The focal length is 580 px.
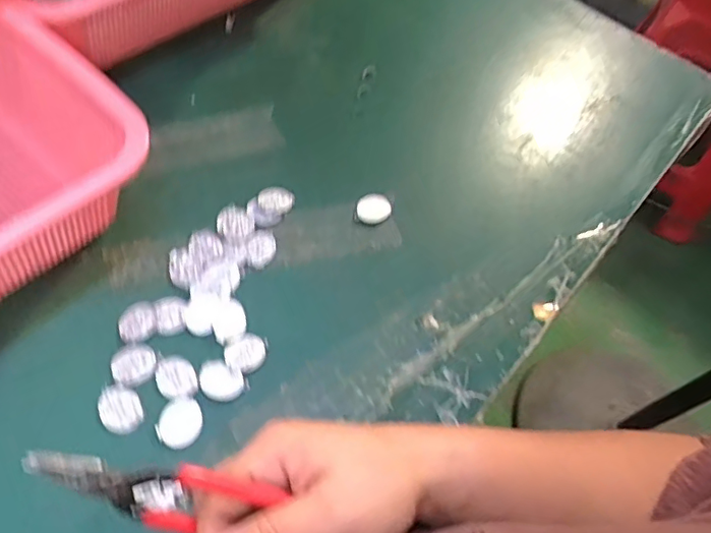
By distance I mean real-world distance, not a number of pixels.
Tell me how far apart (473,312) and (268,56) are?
0.913ft

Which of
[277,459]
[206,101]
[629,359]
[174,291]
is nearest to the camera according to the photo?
[277,459]

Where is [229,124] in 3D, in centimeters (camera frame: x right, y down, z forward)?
(-10.0, -11.3, 45.5)

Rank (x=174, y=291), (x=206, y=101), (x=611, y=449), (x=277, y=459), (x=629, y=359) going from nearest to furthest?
(x=277, y=459) → (x=611, y=449) → (x=174, y=291) → (x=206, y=101) → (x=629, y=359)

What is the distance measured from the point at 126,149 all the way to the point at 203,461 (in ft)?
0.602

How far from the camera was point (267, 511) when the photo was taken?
0.242 metres

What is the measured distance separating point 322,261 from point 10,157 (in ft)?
0.773

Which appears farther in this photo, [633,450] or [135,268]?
[135,268]

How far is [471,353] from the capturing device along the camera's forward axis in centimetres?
38.0

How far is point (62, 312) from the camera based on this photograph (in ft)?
1.151

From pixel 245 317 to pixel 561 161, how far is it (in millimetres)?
298

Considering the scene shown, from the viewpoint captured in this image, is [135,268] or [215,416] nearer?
[215,416]

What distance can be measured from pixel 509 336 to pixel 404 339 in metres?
0.072

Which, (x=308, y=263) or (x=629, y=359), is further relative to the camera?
(x=629, y=359)

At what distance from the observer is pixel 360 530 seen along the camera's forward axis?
240mm

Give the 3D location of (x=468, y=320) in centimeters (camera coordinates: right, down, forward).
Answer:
(7.6, 3.7, 39.2)

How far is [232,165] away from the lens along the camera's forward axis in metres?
0.434

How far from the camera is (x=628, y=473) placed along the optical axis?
319 mm

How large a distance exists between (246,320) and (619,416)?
995 mm

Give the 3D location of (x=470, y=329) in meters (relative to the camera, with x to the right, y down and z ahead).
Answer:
(0.076, 0.042, 0.389)

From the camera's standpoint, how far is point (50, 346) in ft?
1.110

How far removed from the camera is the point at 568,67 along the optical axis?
544mm

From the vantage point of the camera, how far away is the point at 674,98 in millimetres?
533
